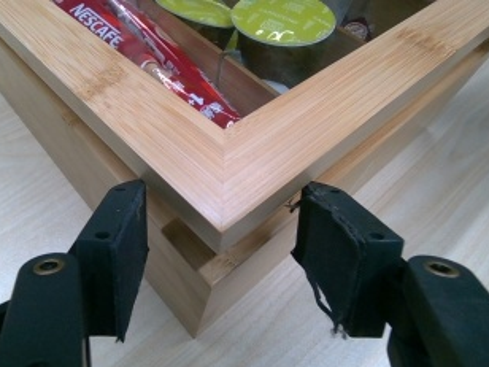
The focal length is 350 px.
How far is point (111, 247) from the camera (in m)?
0.069
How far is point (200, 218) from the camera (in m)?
0.084
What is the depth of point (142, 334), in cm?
16.2
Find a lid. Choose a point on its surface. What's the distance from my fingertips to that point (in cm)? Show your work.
Where the fingertips would meet: at (224, 213), depth ≈ 11.4 cm
Lid: at (283, 23), depth ≈ 17.2 cm
Ahead = object depth - fingertip depth = 17.2 - 11.4 = 5.8 cm
Right of the fingertips ≈ 3.4 cm
Down from the fingertips ≈ -9.1 cm
Distance = √(ahead² + right² + down²) = √(5.8² + 3.4² + (-9.1)²) = 11.3 cm
